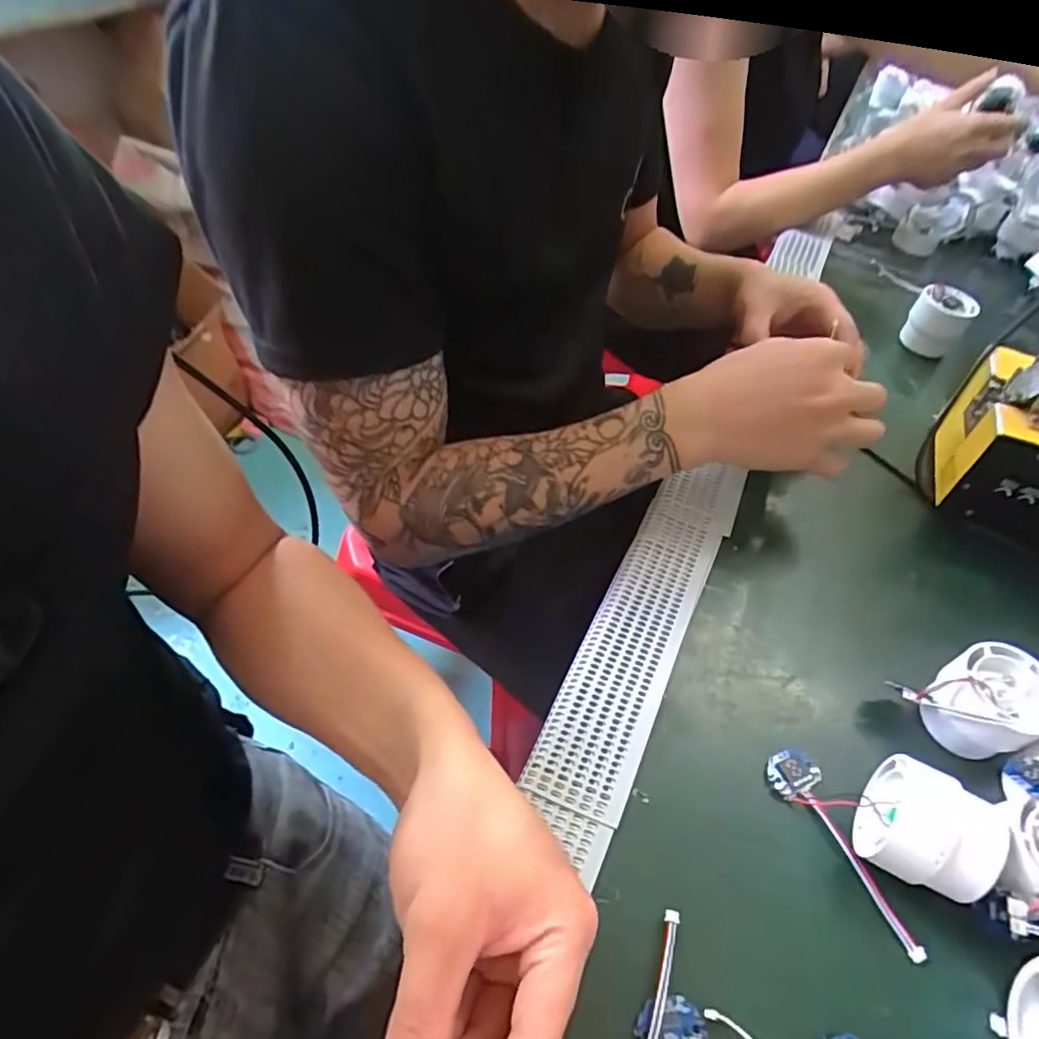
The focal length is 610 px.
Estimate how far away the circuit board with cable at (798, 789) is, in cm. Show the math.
Edges: (766, 761), (928, 956)
Physical span ≈ 13.2 cm
Apparent span = √((928 − 766)² + (956 − 761)²) = 254 px
Depth = focal length × physical span ÷ apparent span = 610 × 13.2 ÷ 254 = 31.7 cm
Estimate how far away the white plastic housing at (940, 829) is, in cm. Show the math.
Edges: (861, 795), (1004, 867)
Physical span ≈ 7.9 cm
Apparent span = √((1004 − 861)² + (867 − 795)²) = 160 px
Depth = focal length × physical span ÷ apparent span = 610 × 7.9 ÷ 160 = 30.1 cm
